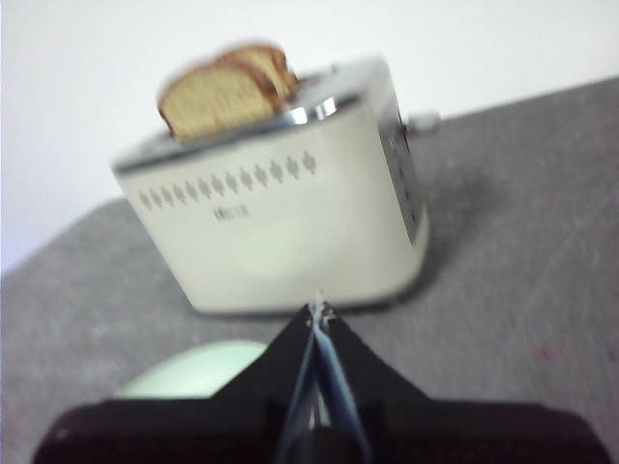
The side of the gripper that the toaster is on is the left.
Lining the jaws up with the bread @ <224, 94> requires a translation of 7.0 centimetres left and 4.9 centimetres up.
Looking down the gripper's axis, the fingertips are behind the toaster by 20.1 centimetres.
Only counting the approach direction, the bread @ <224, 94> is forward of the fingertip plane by 23.4 centimetres.
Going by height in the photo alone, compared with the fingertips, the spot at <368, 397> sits lower.
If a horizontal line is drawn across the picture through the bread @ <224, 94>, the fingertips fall below it.
